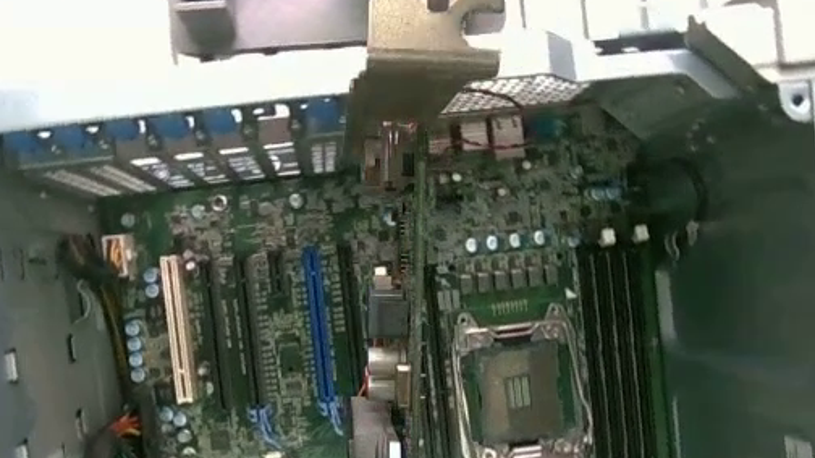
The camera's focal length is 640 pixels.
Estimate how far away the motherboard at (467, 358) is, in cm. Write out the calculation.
True size ≈ 30.6 cm
Opposite edges: (156, 400), (656, 333)
Size in the image = √((656 - 156)² + (400 - 333)²) = 504 px
Depth = focal length · true size / size in the image = 640 · 30.6 / 504 = 38.9 cm
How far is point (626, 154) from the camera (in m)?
0.387
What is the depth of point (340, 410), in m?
0.381
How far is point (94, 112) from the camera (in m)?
0.228
